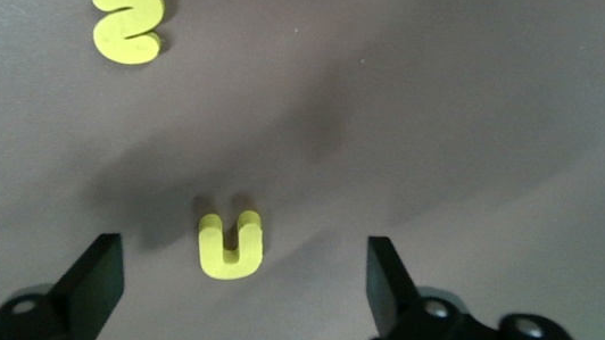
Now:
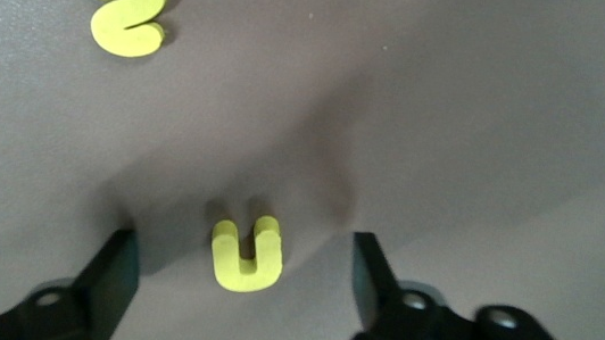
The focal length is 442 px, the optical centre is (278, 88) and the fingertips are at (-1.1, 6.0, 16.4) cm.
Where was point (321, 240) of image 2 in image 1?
[299, 231]
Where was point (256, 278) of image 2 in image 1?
[238, 267]
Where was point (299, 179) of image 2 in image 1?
[281, 176]
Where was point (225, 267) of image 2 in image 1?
[210, 257]
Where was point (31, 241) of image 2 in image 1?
[27, 231]
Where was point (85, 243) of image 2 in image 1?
[79, 233]
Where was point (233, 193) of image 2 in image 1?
[219, 189]
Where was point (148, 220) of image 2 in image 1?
[138, 212]
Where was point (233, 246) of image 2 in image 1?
[218, 238]
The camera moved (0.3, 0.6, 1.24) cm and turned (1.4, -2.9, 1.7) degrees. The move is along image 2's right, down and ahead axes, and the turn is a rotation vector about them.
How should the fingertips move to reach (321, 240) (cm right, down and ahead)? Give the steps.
Match in image 1: (299, 231)
Lens distortion: small
Corrected for the turn = (299, 231) rotated by (-1.4, 2.9, -1.7) degrees = (326, 243)
Parallax in x = 326 - 321 = 5 px, too small to triangulate
Estimated depth ≈ 15.6 cm
Right of the camera = (x - centre x) × depth / focal length = (321 - 278) × 15.6 / 442 = 1.5 cm
Down from the camera = (y - centre y) × depth / focal length = (240 - 88) × 15.6 / 442 = 5.4 cm
Offset = (right, down, depth) - fingertips = (1.5, 5.4, 15.6) - (-1.1, 6.0, 16.4) = (2.6, -0.6, -0.8) cm
Would closing now pinch that exact spot? maybe
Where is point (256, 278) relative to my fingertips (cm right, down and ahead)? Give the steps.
Match in image 1: (238, 267)
Lens distortion: small
Corrected for the turn = (238, 267) rotated by (-1.4, 2.9, -1.7) degrees = (266, 280)
Parallax in x = 266 - 256 = 10 px
Pixels from centre = 266 - 278 = -12 px
Depth = (focal length × move right - pixels from centre × move ahead) / parallax = (442 × 0.3 - (-12) × 1.24) / 10 = (132.6 - (-14.88)) / 10 = 147.48 / 10 = 14.7 cm
Right of the camera = (x - centre x) × depth / focal length = (256 - 278) × 14.7 / 442 = -0.7 cm
Down from the camera = (y - centre y) × depth / focal length = (278 - 88) × 14.7 / 442 = 6.3 cm
Offset = (right, down, depth) - fingertips = (-0.7, 6.3, 14.7) - (-1.1, 6.0, 16.4) = (0.4, 0.3, -1.7) cm
Would closing now pinch that exact spot? yes
